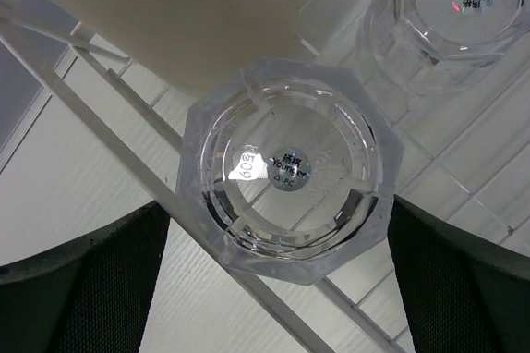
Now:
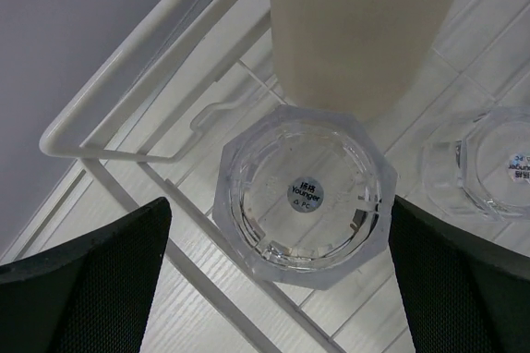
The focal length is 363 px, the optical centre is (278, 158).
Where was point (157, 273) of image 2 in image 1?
on the gripper
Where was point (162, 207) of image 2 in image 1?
on the gripper
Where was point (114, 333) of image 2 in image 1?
on the gripper
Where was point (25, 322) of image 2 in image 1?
on the gripper
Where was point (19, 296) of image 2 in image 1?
on the gripper
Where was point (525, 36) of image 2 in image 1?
out of view
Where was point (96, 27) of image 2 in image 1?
out of view
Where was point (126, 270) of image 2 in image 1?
on the gripper
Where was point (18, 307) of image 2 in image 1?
on the gripper
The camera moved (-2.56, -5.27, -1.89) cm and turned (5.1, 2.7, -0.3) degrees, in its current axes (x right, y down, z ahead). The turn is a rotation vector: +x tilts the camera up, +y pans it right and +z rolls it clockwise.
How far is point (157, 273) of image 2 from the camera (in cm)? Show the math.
In image 1: it moves with the camera, so can't triangulate
Depth ≈ 13.7 cm
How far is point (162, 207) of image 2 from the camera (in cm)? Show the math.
In image 1: it moves with the camera, so can't triangulate
Depth ≈ 14.3 cm
